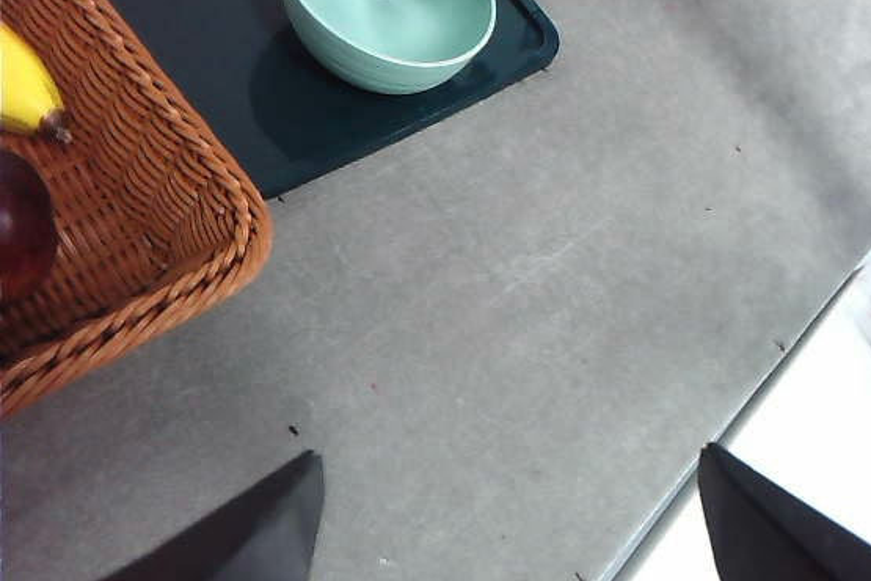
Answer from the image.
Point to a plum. (24, 226)
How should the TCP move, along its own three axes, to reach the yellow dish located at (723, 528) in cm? I don't see the yellow dish anywhere in the frame.
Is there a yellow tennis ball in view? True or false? false
